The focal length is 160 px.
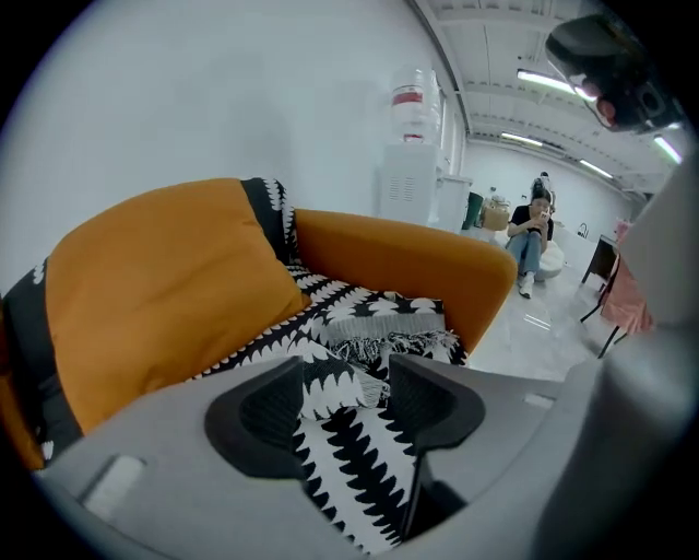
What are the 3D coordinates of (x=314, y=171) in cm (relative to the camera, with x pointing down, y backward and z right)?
(-43.8, -59.8, -16.0)

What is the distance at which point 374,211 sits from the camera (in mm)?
982

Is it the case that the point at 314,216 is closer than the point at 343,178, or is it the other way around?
the point at 314,216

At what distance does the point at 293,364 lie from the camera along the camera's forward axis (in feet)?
0.269

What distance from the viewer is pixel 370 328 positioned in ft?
0.749

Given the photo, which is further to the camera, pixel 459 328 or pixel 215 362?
pixel 459 328

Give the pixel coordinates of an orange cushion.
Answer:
(164, 286)

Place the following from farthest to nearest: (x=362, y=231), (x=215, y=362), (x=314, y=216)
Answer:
(x=314, y=216), (x=362, y=231), (x=215, y=362)

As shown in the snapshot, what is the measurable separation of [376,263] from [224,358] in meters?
0.317

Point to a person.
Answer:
(532,235)

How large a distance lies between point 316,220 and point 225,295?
0.985 ft

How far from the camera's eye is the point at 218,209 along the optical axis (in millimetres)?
259

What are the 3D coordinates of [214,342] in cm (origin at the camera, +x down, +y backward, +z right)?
(9.2, -18.7, -19.8)

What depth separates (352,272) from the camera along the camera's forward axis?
39.5cm

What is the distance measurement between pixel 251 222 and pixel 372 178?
807 millimetres

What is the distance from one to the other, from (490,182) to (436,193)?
610.8 centimetres

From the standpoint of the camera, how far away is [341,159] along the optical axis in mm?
676

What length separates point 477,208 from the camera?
257.3cm

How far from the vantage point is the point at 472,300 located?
0.787 feet
